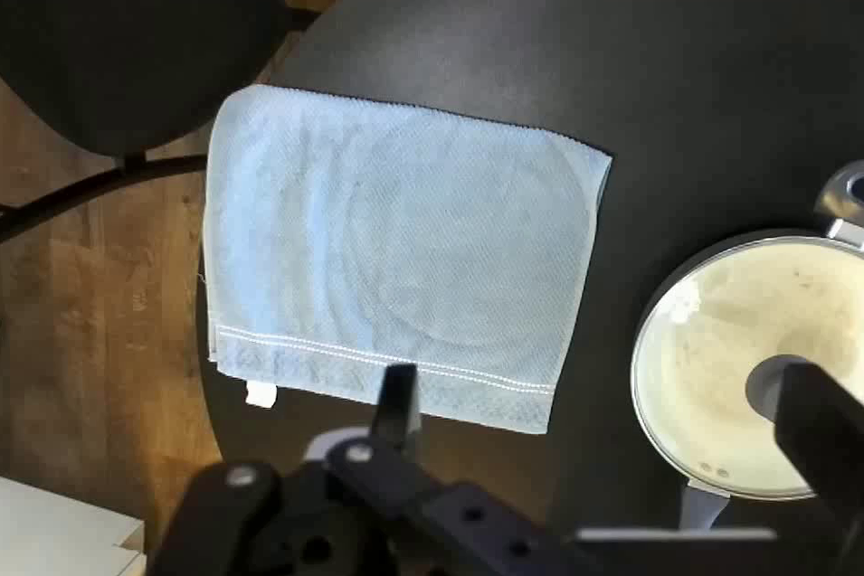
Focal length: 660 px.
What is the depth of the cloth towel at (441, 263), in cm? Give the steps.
Physical span ≈ 41.8 cm
Opposite edges: (205, 219), (581, 290)
Span in the image = √((581 − 205)² + (290 − 219)²) = 383 px
Distance from the camera = focal length × physical span / span in the image = 660 × 41.8 / 383 = 72.0 cm
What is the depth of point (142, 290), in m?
2.010
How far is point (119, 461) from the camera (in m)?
2.290
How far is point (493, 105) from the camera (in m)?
0.637
